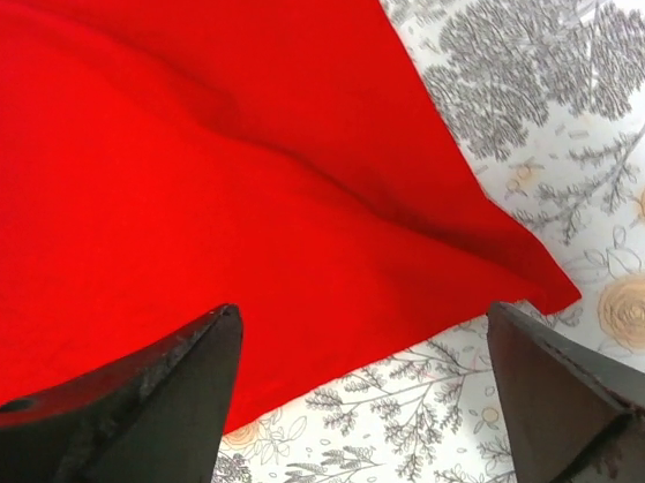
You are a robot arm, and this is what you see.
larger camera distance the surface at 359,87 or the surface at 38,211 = The surface at 38,211.
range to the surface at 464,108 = 27.6 cm.
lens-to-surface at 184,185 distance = 35.2 cm.
